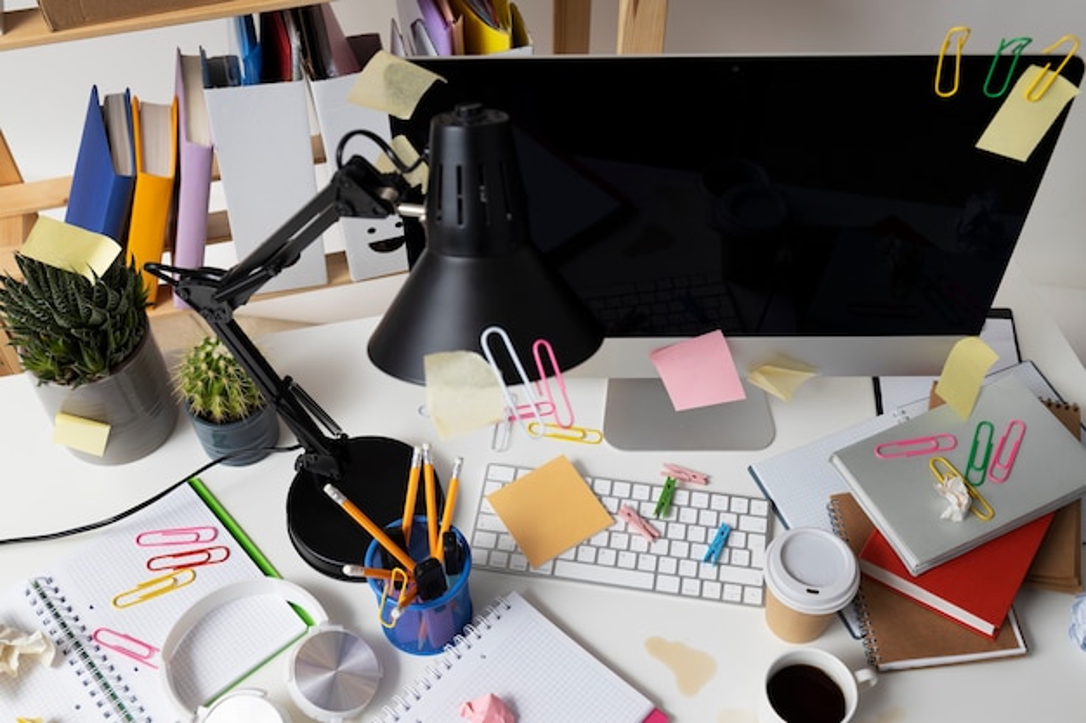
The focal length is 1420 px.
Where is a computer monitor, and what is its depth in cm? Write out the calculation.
Pixel: (764, 207)
Edges: (394, 129), (1019, 227)
Apparent span = sqrt((1019 - 394)**2 + (227 - 129)**2) = 633 px
Physical span ~ 55.8 cm
Distance from the camera = focal length * physical span / apparent span = 1420 * 55.8 / 633 = 125.2 cm
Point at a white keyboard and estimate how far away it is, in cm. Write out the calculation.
Pixel: (642, 553)
Edges: (476, 529), (764, 550)
Apparent span = sqrt((764 - 476)**2 + (550 - 529)**2) = 289 px
Physical span ~ 27.2 cm
Distance from the camera = focal length * physical span / apparent span = 1420 * 27.2 / 289 = 133.6 cm
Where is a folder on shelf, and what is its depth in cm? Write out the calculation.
Pixel: (191, 163)
Edges: (183, 302), (191, 56)
Apparent span = sqrt((191 - 183)**2 + (302 - 56)**2) = 246 px
Physical span ~ 28.3 cm
Distance from the camera = focal length * physical span / apparent span = 1420 * 28.3 / 246 = 163.4 cm
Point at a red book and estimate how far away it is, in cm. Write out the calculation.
Pixel: (963, 576)
Edges: (868, 576), (1027, 569)
Apparent span = sqrt((1027 - 868)**2 + (576 - 569)**2) = 159 px
Physical span ~ 14.3 cm
Distance from the camera = focal length * physical span / apparent span = 1420 * 14.3 / 159 = 127.7 cm
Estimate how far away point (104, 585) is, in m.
1.311
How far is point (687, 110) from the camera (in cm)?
120.2
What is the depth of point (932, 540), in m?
1.262
